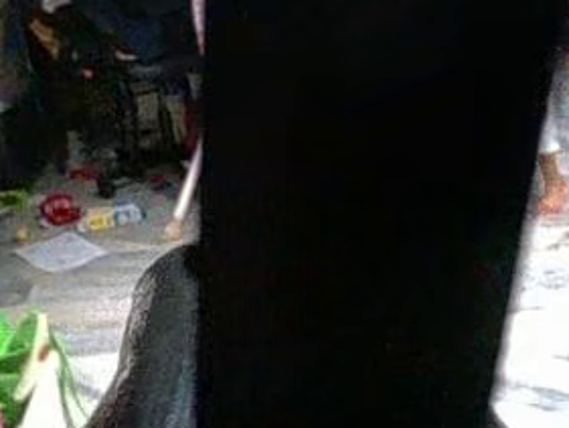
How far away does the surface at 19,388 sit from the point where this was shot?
91.5 centimeters.
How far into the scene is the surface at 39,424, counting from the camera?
92.4 centimeters.
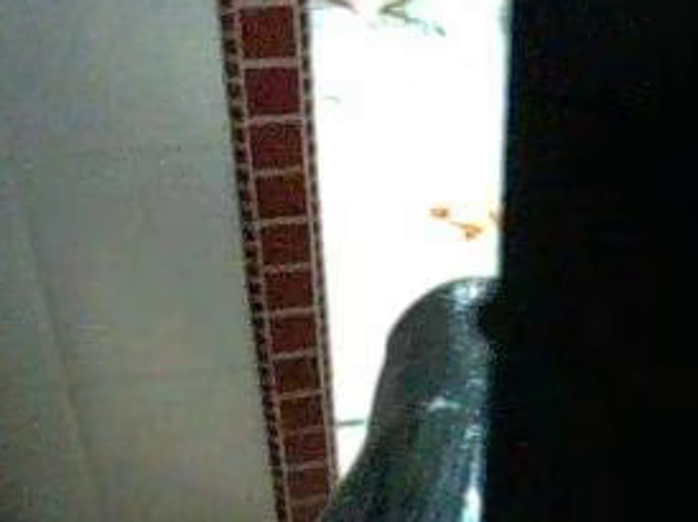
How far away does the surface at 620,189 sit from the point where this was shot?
5.1 centimeters.
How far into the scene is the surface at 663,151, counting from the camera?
5.0 centimeters.
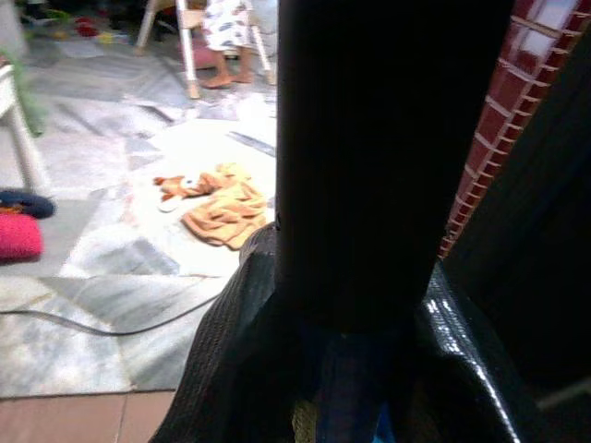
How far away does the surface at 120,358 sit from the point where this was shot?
88.1 centimeters.
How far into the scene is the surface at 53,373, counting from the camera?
83.8 centimeters.
